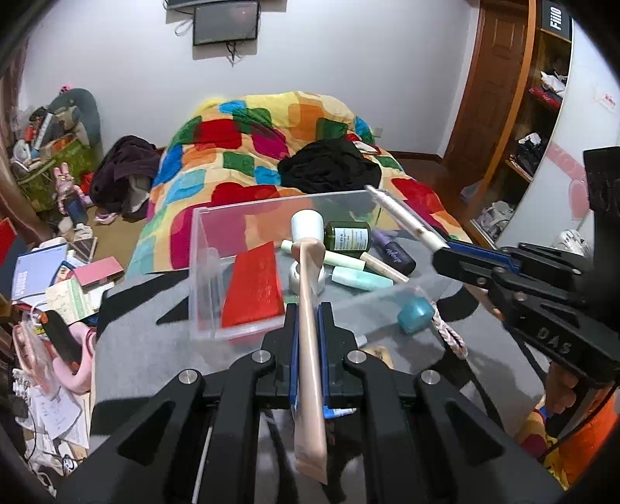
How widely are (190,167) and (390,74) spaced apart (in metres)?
1.744

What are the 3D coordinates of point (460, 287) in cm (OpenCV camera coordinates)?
(21.1, 5.3, 28.4)

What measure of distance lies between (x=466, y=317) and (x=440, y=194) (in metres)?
1.793

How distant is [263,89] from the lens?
1.341 meters

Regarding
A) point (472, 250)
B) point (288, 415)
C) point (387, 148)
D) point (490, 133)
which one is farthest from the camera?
point (387, 148)

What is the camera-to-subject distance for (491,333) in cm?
22.6

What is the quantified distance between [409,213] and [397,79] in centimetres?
201.4

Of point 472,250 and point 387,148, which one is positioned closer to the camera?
point 472,250

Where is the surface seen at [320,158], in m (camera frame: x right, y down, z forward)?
(0.032, -0.283, 0.696)

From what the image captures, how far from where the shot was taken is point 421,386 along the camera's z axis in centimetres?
6.0

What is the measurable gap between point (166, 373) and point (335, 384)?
0.186 m

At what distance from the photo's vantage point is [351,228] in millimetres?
290

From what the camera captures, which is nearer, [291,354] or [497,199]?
[291,354]

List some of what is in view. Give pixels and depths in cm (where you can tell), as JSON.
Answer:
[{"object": "grey cloth", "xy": [155, 349], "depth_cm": 18.1}, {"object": "braided cord", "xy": [449, 334]}, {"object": "red packet", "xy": [254, 287], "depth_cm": 22.8}, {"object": "purple tube", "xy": [393, 255], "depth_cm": 28.9}, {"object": "clear plastic box", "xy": [202, 272]}, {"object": "pen", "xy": [403, 216], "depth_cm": 16.0}]

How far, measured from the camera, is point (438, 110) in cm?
178.8

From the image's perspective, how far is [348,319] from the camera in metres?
0.184

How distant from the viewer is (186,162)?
0.607m

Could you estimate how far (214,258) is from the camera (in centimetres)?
27.5
